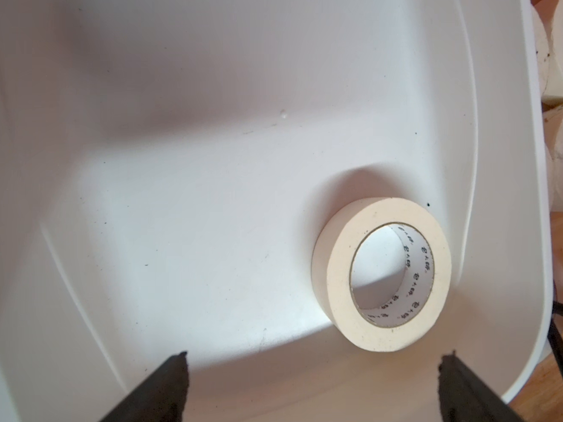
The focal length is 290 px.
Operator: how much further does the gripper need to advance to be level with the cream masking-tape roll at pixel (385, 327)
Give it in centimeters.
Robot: 10.2 centimeters
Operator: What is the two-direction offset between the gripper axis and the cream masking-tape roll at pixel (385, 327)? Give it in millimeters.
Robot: 62 millimeters to the right, 97 millimeters down
